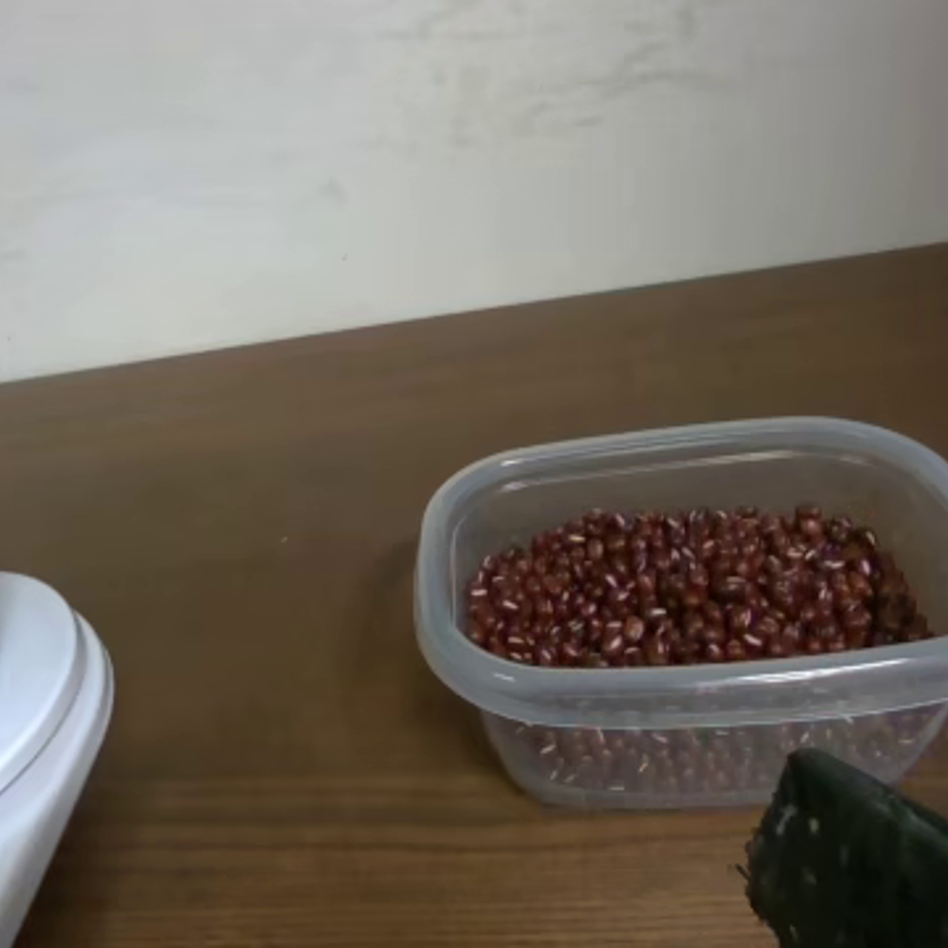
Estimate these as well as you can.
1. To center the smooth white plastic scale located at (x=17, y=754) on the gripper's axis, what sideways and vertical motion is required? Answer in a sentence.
To line the gripper up with the smooth white plastic scale located at (x=17, y=754) in its own frame, it should move 114 mm to the left and 127 mm down.
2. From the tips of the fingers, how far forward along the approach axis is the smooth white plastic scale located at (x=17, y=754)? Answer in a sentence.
I'd say 141 mm.
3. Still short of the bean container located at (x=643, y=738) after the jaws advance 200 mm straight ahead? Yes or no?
No
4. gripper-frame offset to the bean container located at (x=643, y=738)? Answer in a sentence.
Measured from the fingertips in the end effector's frame, the bean container located at (x=643, y=738) lies 73 mm to the right, 86 mm down and 105 mm forward.
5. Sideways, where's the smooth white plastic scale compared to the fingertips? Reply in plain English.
Roughly 114 mm to the left for the smooth white plastic scale.
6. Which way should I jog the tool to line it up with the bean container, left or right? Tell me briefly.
Right, judging by the image.
